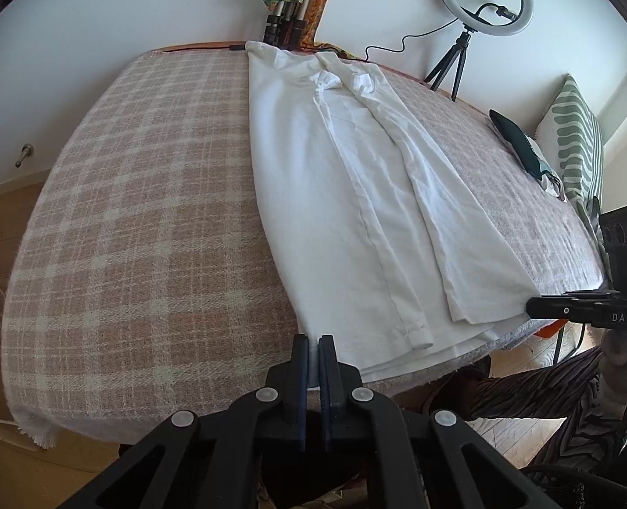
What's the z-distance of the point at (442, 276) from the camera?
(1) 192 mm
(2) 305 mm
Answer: (1) 192 mm
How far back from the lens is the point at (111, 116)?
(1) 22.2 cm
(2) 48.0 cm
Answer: (1) 22.2 cm
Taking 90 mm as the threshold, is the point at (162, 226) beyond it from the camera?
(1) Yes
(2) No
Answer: (1) Yes
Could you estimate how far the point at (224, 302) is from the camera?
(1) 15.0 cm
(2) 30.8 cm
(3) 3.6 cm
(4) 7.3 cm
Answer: (1) 15.0 cm
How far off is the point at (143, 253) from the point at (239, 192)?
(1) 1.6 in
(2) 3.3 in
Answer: (2) 3.3 in
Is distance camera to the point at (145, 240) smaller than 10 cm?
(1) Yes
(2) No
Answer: (2) No
